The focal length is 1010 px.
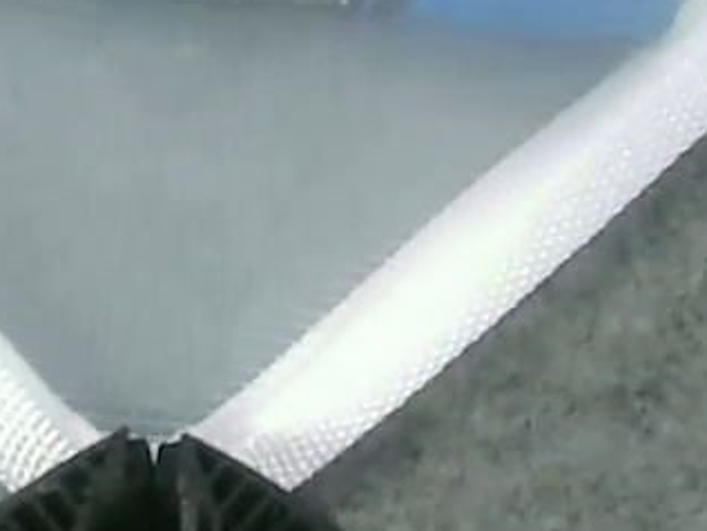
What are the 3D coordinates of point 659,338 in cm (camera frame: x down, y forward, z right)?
(1.1, 15.7, 4.5)

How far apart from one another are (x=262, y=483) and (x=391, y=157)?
0.180 feet

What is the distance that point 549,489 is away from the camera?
5.91 inches

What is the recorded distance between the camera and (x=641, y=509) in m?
0.15

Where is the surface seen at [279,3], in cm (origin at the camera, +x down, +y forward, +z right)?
(-3.7, 14.6, -1.1)

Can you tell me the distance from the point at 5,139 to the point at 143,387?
3.8 cm

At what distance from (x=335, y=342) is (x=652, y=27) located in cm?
6.9

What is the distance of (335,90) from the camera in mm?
148

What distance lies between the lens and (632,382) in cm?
15.4

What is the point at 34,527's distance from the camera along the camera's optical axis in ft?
0.35

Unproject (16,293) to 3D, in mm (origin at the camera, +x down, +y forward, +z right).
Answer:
(4, 132, -45)

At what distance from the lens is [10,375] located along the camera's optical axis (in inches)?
4.92

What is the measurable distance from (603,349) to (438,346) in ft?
0.08

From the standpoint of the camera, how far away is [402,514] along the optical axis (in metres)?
0.14

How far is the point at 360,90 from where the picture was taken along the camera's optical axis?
15.0 centimetres

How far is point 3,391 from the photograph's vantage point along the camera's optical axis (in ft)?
0.41

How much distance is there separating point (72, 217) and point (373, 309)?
0.04 metres

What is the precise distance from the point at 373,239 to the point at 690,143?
50mm
